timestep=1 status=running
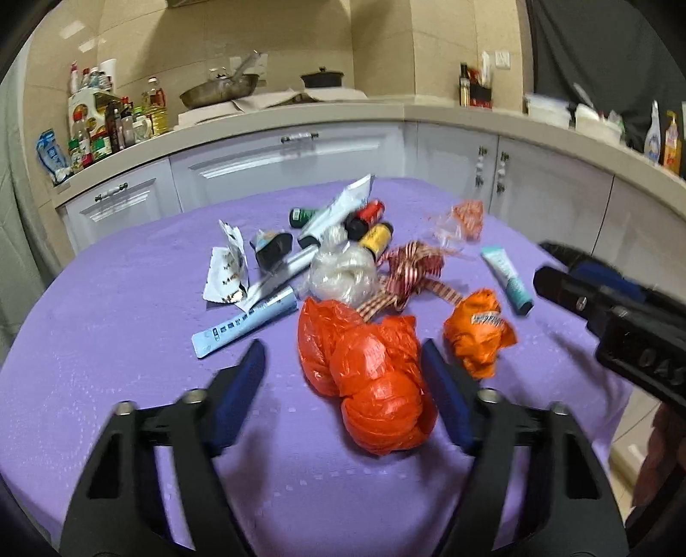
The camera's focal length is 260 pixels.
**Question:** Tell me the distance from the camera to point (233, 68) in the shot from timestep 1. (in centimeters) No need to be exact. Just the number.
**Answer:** 82

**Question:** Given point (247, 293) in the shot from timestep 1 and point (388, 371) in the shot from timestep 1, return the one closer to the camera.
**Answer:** point (388, 371) in the shot from timestep 1

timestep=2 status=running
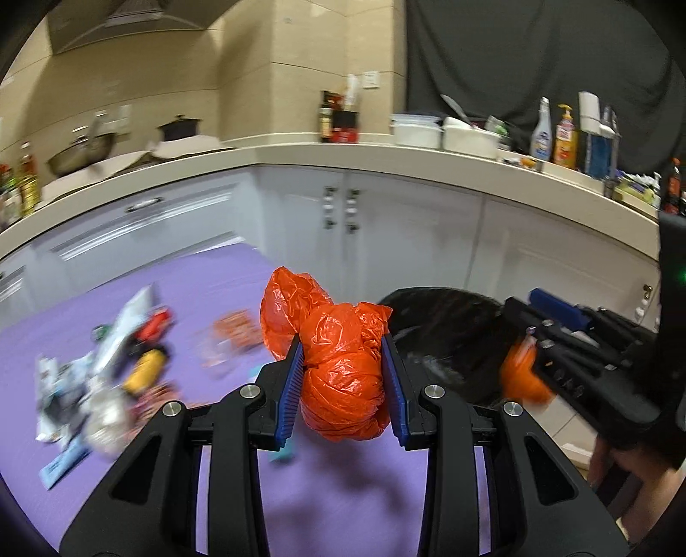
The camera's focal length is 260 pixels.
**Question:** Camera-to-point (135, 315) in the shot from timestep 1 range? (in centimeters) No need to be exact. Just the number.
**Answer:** 20

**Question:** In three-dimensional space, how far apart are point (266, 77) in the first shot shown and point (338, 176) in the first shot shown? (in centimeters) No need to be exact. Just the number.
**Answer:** 74

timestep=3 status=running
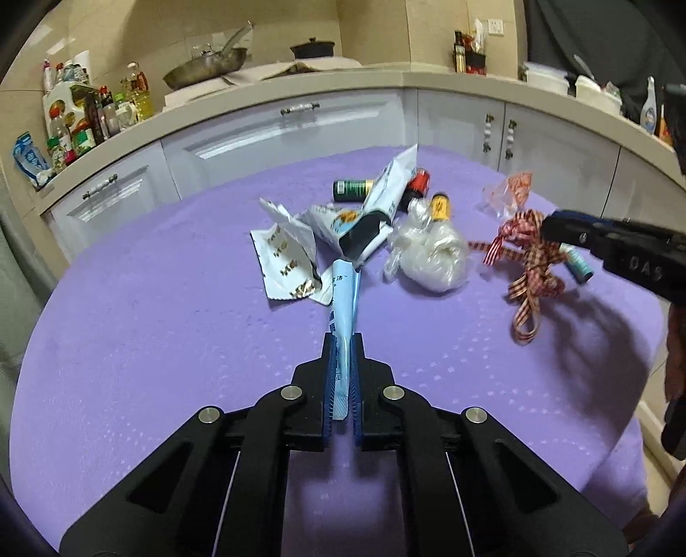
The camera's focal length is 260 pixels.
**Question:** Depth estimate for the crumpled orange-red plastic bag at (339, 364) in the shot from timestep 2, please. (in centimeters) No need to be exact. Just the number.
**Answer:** 10

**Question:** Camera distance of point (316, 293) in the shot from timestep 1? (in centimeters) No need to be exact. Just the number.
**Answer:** 19

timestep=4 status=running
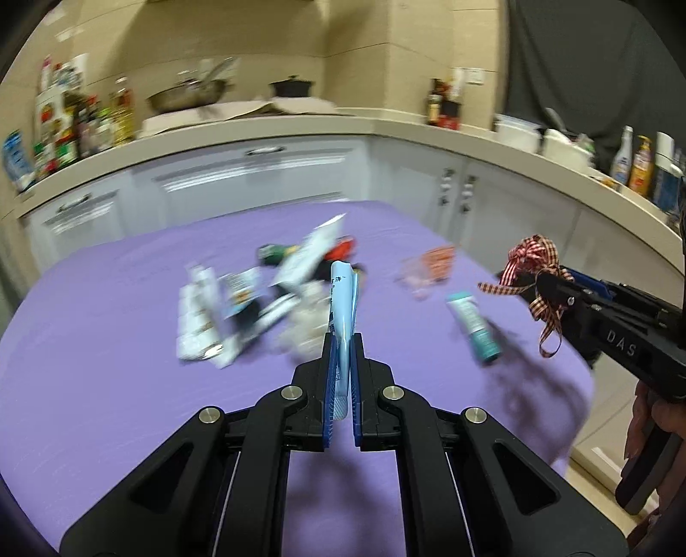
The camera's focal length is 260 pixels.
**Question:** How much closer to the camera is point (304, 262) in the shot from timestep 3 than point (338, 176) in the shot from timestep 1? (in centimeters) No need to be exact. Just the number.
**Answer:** 65

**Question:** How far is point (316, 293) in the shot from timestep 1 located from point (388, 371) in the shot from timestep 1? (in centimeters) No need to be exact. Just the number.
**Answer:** 10

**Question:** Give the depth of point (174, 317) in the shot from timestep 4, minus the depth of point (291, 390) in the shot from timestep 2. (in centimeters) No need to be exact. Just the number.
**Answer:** 15

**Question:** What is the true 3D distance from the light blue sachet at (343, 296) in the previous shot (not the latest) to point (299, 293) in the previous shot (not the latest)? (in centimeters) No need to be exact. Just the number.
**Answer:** 6

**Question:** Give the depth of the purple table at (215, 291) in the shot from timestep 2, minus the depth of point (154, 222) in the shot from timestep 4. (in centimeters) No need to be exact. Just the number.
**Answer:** -27

